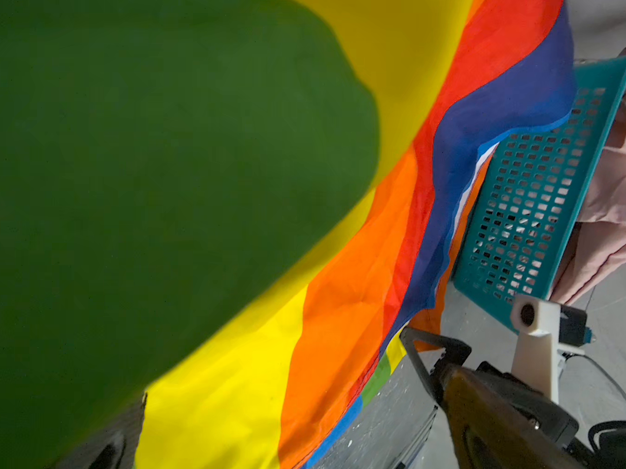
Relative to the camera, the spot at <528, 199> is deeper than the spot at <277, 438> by 23 cm.
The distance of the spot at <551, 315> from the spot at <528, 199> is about 17 cm.
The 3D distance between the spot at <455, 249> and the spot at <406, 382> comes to 18 cm.
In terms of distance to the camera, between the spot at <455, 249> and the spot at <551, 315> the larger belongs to the spot at <455, 249>.
